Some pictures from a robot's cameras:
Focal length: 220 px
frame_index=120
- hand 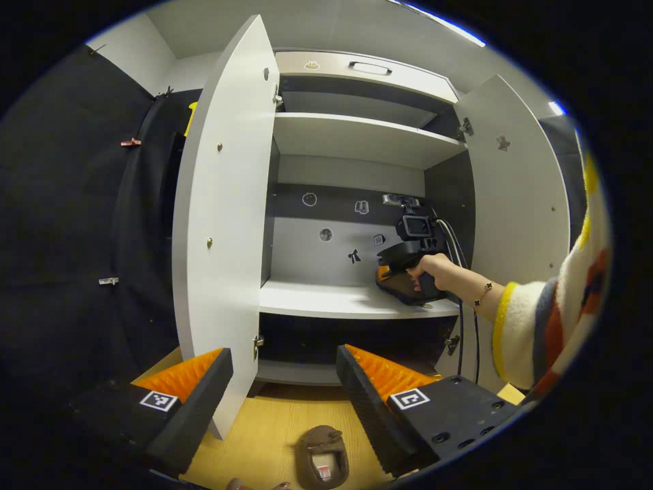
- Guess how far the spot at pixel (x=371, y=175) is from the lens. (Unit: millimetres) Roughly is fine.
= 667
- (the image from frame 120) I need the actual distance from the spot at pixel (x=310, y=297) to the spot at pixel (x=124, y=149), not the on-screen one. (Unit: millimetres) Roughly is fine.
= 1071
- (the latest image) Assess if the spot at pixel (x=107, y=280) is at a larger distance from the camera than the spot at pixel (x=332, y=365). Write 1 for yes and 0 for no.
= 1
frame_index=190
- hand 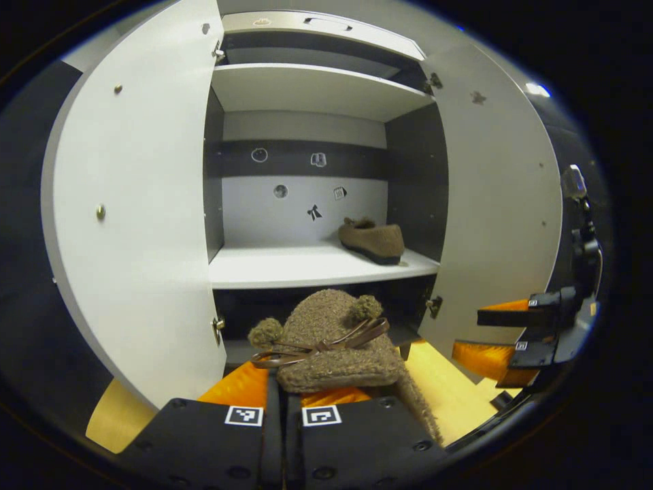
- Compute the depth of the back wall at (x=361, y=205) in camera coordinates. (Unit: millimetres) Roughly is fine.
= 641
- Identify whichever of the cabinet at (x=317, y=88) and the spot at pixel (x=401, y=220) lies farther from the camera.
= spot at pixel (x=401, y=220)
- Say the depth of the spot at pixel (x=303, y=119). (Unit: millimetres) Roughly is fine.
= 522
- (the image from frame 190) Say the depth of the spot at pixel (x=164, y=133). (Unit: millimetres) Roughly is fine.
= 135
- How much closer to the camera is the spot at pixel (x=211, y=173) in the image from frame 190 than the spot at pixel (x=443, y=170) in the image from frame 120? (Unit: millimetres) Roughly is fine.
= 165
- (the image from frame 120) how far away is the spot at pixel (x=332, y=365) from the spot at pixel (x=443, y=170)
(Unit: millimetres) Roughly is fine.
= 678
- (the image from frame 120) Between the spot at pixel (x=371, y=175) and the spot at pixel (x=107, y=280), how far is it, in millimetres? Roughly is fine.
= 1128
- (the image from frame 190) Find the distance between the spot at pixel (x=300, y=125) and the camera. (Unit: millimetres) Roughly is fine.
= 526
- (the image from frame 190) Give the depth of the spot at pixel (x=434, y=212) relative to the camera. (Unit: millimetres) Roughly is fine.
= 461
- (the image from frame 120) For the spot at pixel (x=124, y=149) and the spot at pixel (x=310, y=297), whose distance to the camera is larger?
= spot at pixel (x=124, y=149)
